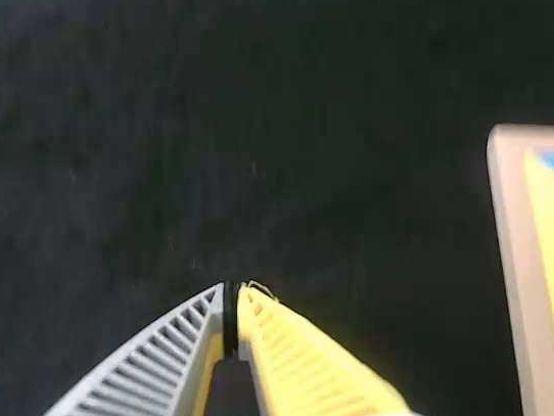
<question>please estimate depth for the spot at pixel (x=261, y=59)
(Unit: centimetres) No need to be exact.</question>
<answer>20 cm</answer>
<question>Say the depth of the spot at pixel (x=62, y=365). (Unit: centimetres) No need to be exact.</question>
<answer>16 cm</answer>
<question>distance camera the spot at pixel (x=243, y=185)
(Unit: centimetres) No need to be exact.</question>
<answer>18 cm</answer>
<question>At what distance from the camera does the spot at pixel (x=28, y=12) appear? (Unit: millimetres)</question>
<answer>209 mm</answer>
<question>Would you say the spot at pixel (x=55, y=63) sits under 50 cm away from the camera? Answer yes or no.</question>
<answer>yes</answer>
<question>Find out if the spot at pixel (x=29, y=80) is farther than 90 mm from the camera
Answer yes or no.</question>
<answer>yes</answer>
